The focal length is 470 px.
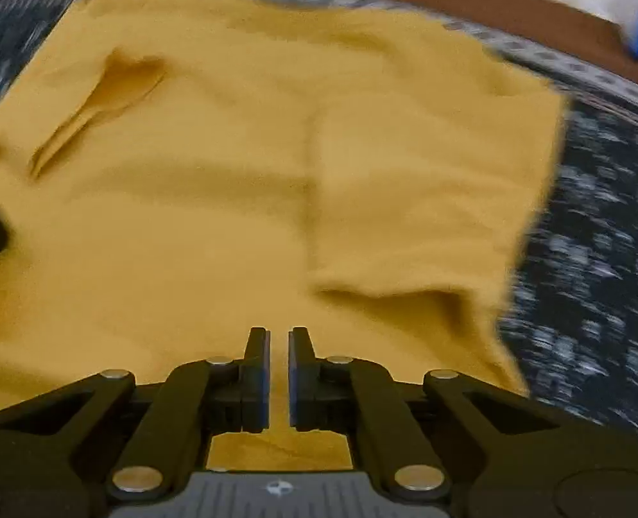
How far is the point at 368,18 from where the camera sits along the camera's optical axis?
279mm

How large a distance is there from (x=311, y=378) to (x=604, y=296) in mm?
169

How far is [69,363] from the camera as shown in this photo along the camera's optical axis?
0.18 m

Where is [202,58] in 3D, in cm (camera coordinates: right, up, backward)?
(-7.1, 12.4, -27.3)

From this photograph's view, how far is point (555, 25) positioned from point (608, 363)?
277 mm

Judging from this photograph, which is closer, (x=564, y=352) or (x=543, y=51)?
(x=564, y=352)

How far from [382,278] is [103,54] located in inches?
8.62

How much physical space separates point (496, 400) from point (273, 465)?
0.11 metres

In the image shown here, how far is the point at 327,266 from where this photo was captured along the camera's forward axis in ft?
0.65

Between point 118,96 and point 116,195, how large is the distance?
0.07 meters

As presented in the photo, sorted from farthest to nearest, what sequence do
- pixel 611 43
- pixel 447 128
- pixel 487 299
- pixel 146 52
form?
pixel 611 43 > pixel 146 52 > pixel 447 128 > pixel 487 299

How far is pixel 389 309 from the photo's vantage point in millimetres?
192

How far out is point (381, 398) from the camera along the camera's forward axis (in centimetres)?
8.3

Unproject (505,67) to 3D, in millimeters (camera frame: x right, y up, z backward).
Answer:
(114, 111, -256)

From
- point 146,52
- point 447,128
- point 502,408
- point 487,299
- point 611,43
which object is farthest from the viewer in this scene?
point 611,43

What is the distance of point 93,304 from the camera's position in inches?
7.73

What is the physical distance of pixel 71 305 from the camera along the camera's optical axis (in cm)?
19.6

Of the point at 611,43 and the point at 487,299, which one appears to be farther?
the point at 611,43

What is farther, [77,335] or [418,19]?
[418,19]

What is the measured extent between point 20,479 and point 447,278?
0.15 metres

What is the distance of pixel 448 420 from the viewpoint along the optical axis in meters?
0.08

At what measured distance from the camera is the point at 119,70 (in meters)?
0.25

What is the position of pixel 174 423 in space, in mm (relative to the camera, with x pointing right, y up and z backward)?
(-22, -27, -71)
